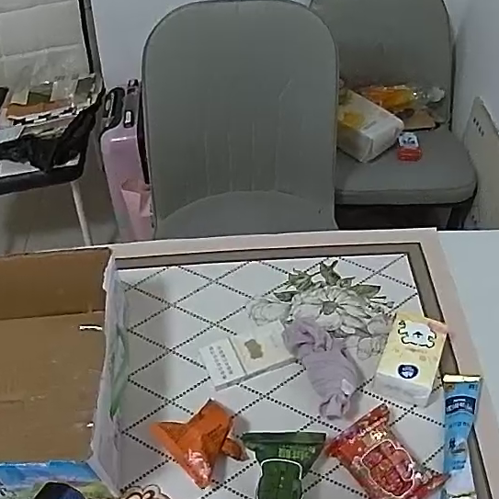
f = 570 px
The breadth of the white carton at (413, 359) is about 6.6 centimetres.
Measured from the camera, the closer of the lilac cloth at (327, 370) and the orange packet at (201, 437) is the orange packet.
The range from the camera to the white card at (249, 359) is 64.0 centimetres.
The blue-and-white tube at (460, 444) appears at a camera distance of 58.7 centimetres.
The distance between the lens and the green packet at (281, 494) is 52.0 centimetres.
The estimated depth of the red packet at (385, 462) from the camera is 56.7 centimetres.
